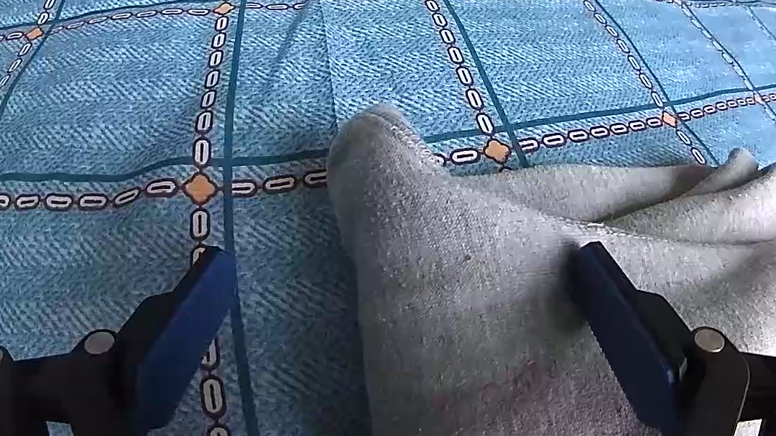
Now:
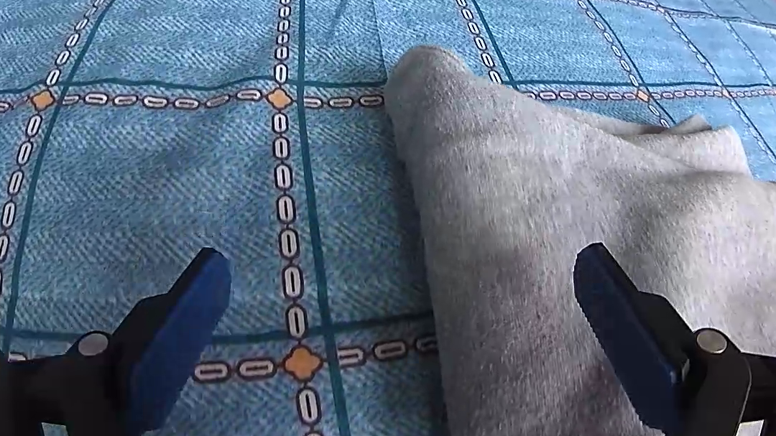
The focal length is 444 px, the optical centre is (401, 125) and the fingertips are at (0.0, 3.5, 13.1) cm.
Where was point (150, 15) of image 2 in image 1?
[60, 81]
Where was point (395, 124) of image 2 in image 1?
[341, 226]
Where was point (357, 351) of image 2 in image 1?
out of view
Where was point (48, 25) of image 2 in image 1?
out of view
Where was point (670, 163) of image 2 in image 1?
[722, 253]
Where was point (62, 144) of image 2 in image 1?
out of view
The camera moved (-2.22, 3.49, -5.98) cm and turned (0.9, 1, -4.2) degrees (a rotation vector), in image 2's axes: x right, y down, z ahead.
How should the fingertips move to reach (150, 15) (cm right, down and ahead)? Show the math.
In image 1: (60, 81)
Lens distortion: too large to triangulate
Depth by eye: about 23.6 cm
Right of the camera: about -15.5 cm
Down from the camera: about -6.8 cm
From the fingertips = (right, down, depth) - fingertips = (-15.5, -6.8, 23.6) - (0.0, 3.5, 13.1) = (-15.5, -10.3, 10.5) cm
Is that point where the fingertips would close? no
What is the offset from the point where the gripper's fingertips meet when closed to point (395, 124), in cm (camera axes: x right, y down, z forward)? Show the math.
In image 1: (341, 226)
Lens distortion: small
Corrected for the turn = (341, 226) rotated by (-0.9, -1, 4.2) degrees = (325, 229)
Shift in y = 229 - 124 = 105 px
Pixels from centre = 229 - 125 = 104 px
Depth = (focal length * move down - pixels from centre * move ahead) / shift = (444 * 3.49 - 104 * (-5.98)) / 105 = (1549.56 - (-621.92)) / 105 = 2171.48 / 105 = 20.7 cm
Right of the camera = (x - centre x) * depth / focal length = (395 - 401) * 20.7 / 444 = -0.3 cm
Down from the camera = (y - centre y) * depth / focal length = (124 - 125) * 20.7 / 444 = 0.0 cm
From the fingertips = (right, down, depth) - fingertips = (-0.3, 0.0, 20.7) - (0.0, 3.5, 13.1) = (-0.3, -3.5, 7.6) cm
Is that point where the fingertips would close? no
